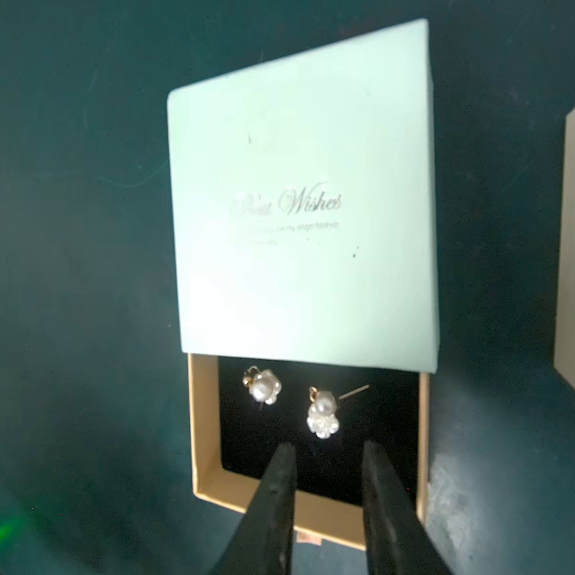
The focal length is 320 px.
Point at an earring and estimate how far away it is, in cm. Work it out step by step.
Position in the image: (263, 386)
Opposite edges: (248, 368), (276, 400)
Apparent size = √((276 − 248)² + (400 − 368)²) = 43 px
Real size ≈ 1.7 cm
Distance from the camera = focal length × real size ÷ apparent size = 320 × 1.7 ÷ 43 = 12.7 cm
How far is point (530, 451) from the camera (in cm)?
11.9
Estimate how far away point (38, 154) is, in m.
0.207
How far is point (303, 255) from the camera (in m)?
0.105
